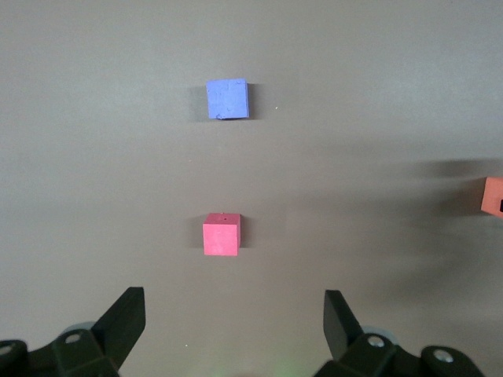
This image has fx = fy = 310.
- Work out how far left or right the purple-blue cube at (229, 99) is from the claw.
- Should be 0.03 meters to the left.
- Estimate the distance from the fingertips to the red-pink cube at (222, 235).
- 0.37 meters.
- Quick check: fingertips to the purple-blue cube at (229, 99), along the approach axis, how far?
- 0.33 meters in the pointing direction.
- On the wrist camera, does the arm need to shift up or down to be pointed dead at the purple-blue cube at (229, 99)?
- The answer is up.
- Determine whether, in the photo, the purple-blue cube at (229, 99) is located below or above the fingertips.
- The purple-blue cube at (229, 99) appears above the fingertips in the photo.
